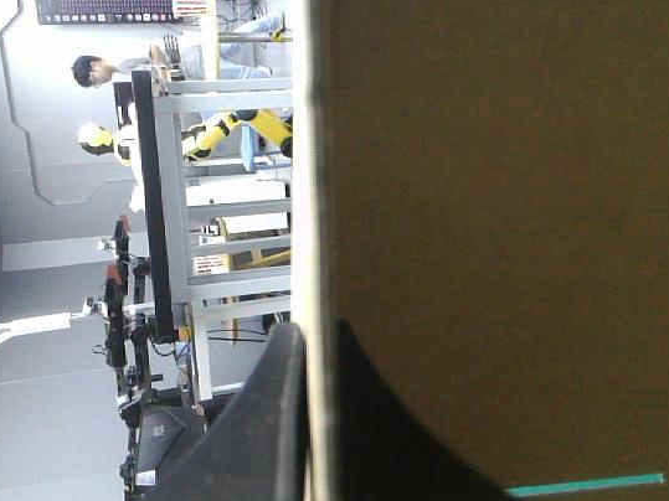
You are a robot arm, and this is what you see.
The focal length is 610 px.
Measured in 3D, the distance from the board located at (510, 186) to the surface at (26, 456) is 360.3 cm.
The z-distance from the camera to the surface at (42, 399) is 350.8 cm.
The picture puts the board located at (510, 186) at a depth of 14.6 cm.
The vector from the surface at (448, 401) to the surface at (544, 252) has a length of 4.3 cm.
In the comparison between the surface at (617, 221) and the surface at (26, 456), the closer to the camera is the surface at (617, 221).
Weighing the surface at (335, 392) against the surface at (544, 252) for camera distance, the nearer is the surface at (335, 392).
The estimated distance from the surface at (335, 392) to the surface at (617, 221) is 9.5 cm.
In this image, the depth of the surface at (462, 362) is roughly 15.4 cm.
